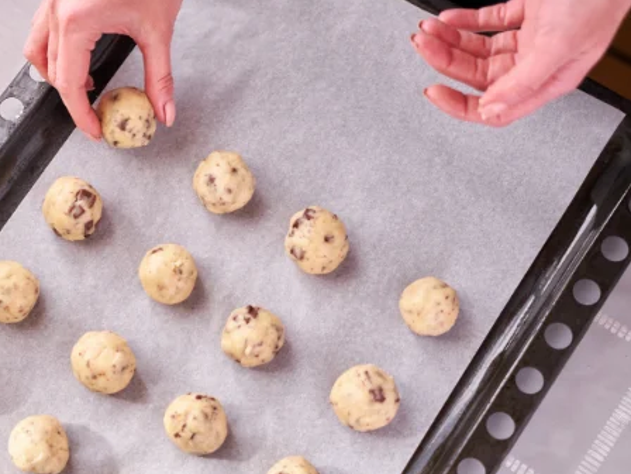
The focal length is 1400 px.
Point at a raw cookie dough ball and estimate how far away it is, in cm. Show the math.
Location: (365, 398)
Opposite edges: (331, 388), (397, 406)
Size in pixels = sqrt((397 - 331)^2 + (406 - 388)^2) = 68 px
Actual size ≈ 3.9 cm
Distance = focal length * actual size / size in pixels = 1400 * 3.9 / 68 = 80.3 cm
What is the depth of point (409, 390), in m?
0.82
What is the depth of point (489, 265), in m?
0.83
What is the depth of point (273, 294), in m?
0.84
